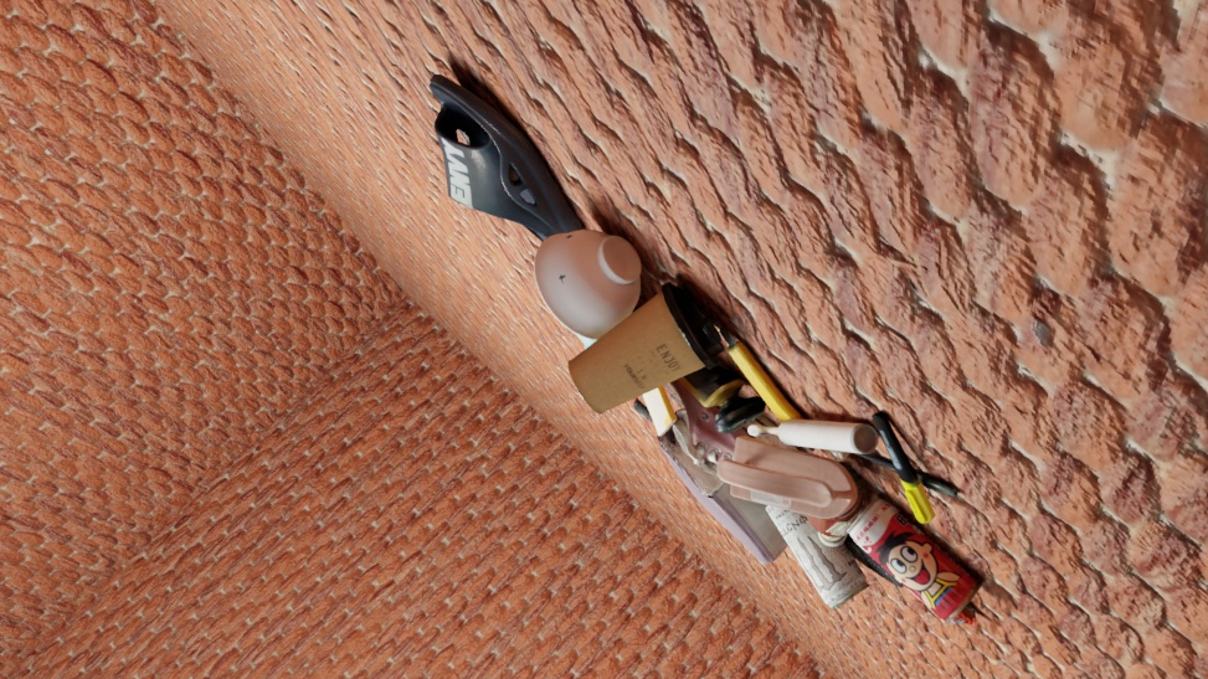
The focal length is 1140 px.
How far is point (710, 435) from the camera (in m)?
1.25
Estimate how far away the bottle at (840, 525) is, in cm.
124.0
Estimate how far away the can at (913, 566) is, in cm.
113.1
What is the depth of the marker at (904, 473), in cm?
95.9
